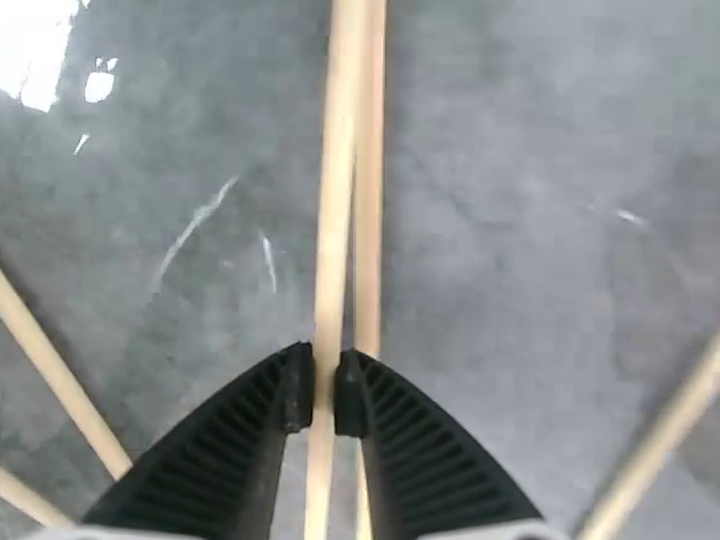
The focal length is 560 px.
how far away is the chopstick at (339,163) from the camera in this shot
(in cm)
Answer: 11.7
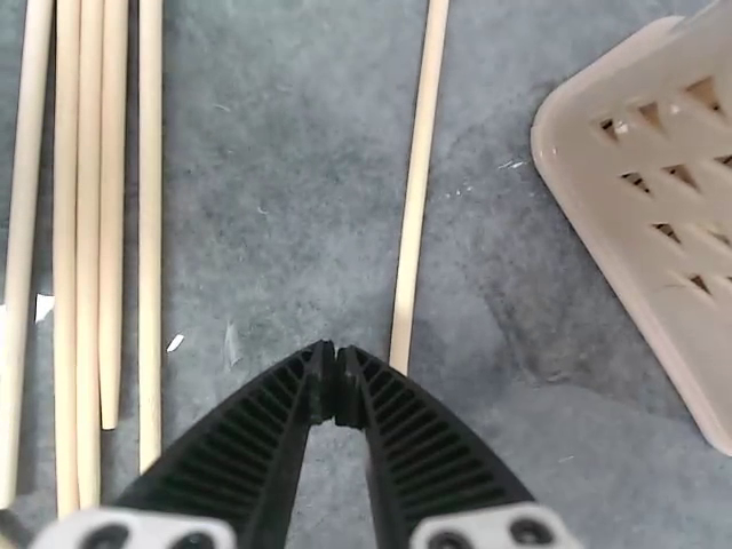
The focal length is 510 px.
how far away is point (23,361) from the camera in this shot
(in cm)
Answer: 14.5
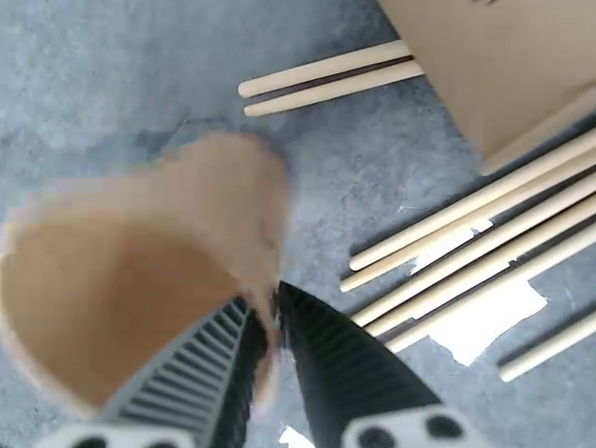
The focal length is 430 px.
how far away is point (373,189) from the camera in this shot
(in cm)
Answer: 17.4
